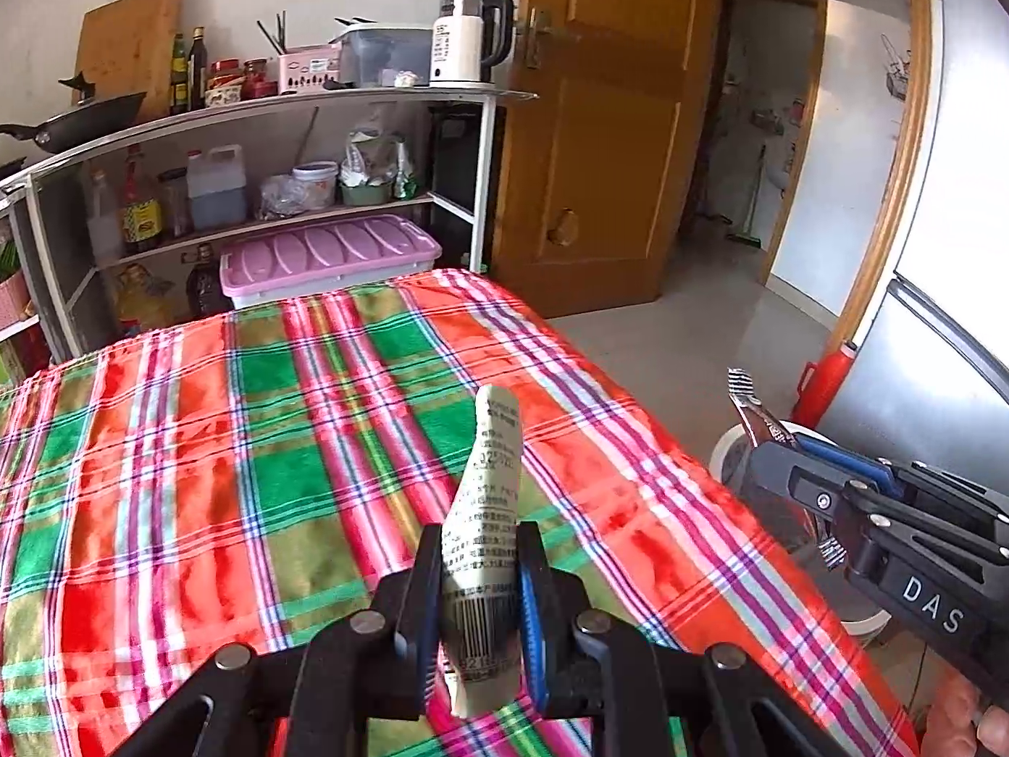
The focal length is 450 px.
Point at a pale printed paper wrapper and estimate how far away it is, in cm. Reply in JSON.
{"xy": [489, 494], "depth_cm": 10.4}
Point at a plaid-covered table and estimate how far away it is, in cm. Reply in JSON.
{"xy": [194, 474], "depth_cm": 22.8}
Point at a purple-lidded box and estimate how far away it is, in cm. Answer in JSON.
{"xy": [332, 258], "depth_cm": 95.6}
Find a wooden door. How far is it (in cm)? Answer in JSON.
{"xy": [598, 110], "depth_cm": 101.3}
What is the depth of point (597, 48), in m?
0.87
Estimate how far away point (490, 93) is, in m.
0.77
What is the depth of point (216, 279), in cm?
102.6
